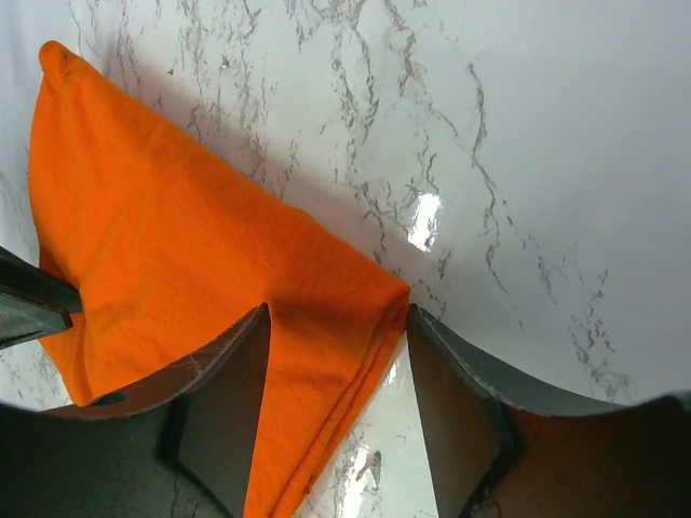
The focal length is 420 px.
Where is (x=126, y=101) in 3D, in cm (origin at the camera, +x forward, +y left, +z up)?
(20.1, 10.4, 7.6)

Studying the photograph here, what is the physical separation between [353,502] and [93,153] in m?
0.21

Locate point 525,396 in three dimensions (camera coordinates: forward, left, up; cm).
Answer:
(7.5, -3.2, -2.4)

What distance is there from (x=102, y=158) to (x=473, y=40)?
18.8 cm

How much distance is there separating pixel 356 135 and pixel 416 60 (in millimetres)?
32

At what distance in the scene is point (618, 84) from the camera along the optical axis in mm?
109

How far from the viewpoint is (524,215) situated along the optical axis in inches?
5.01

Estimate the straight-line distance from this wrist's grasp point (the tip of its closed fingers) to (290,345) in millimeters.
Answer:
29

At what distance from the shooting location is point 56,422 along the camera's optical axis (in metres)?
0.04

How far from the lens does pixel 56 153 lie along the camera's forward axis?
0.777 ft

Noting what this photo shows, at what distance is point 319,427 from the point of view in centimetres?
16.6

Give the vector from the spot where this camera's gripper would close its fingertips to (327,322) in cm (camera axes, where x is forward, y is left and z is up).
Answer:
(1.0, 0.4, -0.3)

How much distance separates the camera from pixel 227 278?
180mm

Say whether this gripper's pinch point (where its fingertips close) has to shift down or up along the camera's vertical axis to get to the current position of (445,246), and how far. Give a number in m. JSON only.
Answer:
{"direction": "up", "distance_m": 0.025}

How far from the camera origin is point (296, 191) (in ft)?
0.57

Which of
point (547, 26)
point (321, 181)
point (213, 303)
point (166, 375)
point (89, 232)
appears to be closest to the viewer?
point (166, 375)

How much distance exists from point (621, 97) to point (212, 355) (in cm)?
12.3

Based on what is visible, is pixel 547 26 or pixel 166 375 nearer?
pixel 166 375

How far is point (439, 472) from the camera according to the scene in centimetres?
10.4

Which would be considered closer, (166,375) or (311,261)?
(166,375)

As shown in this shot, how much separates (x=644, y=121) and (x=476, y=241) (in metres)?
0.05

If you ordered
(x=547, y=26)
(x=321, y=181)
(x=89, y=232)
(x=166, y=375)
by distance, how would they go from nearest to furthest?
(x=166, y=375) < (x=547, y=26) < (x=321, y=181) < (x=89, y=232)

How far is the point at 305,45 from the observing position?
6.22 inches

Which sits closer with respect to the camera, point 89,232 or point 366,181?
point 366,181

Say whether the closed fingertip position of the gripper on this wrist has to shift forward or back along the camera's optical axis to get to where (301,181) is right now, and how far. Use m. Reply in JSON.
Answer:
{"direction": "forward", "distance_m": 0.021}

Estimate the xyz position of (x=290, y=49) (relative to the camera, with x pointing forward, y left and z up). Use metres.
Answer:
(0.162, 0.020, 0.081)
